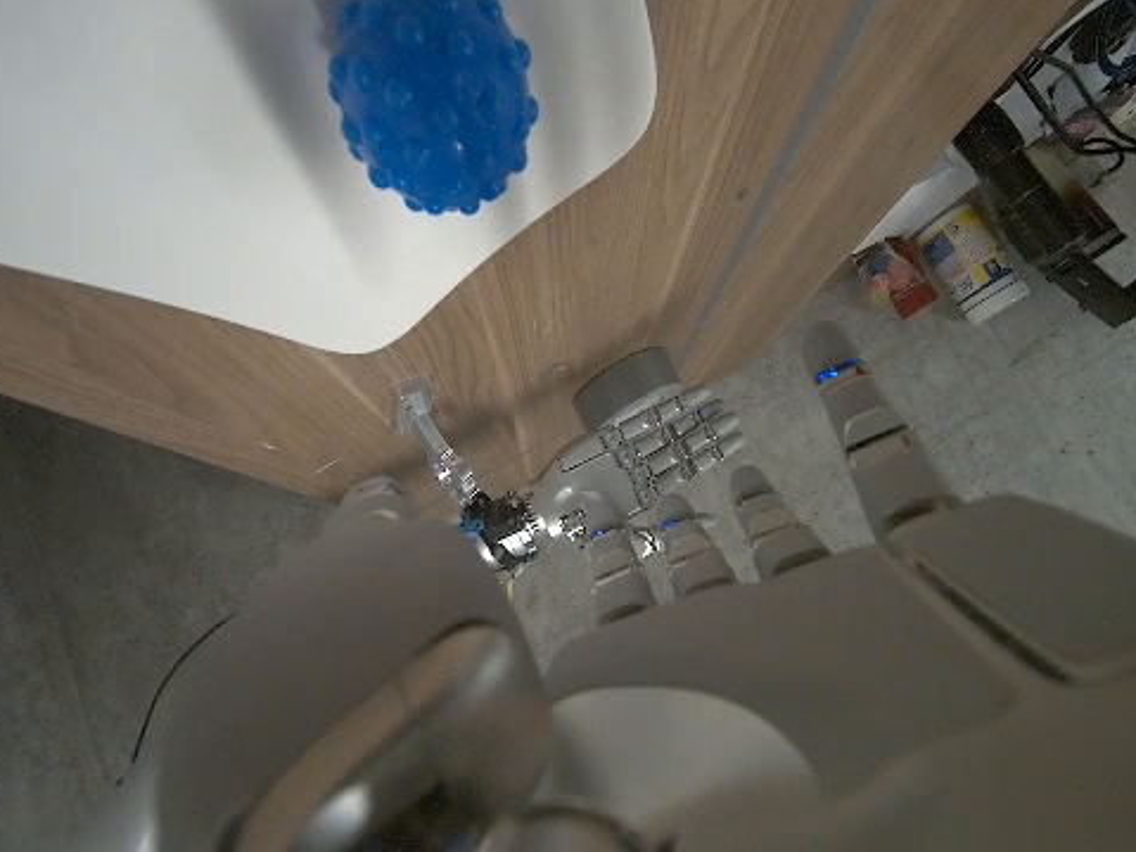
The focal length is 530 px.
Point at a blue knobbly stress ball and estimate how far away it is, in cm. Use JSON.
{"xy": [432, 96], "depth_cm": 14.2}
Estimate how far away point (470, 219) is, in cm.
25.3
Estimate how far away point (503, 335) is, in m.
0.420
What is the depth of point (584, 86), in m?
0.216
